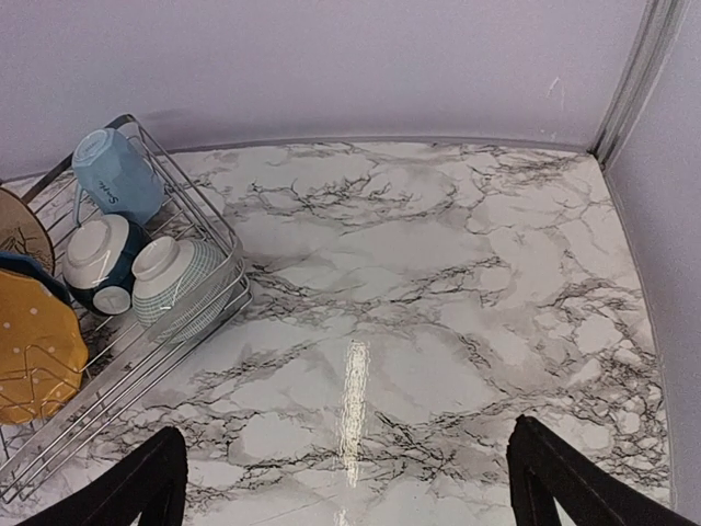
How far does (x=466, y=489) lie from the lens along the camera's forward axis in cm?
26.3

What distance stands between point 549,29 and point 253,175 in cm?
40.6

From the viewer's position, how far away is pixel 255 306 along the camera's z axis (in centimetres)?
37.3

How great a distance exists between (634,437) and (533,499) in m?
0.311

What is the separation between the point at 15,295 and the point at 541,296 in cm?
50.2

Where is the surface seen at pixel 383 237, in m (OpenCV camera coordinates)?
(0.045, -0.024, 0.400)

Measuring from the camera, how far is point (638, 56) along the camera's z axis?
312 mm

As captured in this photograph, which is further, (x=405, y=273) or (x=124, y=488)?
(x=405, y=273)

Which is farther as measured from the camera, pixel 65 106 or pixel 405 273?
pixel 65 106

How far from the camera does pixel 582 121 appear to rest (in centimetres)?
42.5

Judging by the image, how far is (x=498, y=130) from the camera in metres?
0.468

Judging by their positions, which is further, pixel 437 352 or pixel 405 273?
pixel 405 273

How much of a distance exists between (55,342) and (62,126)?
0.408 meters

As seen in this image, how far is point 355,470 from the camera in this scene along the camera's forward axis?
283 mm

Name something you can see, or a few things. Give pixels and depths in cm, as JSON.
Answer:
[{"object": "table", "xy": [438, 275], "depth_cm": 37.0}]

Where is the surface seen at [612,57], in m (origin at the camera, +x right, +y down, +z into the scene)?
(0.333, -0.248, 0.333)

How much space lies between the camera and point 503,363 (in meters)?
0.316

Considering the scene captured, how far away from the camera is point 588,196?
0.401 m
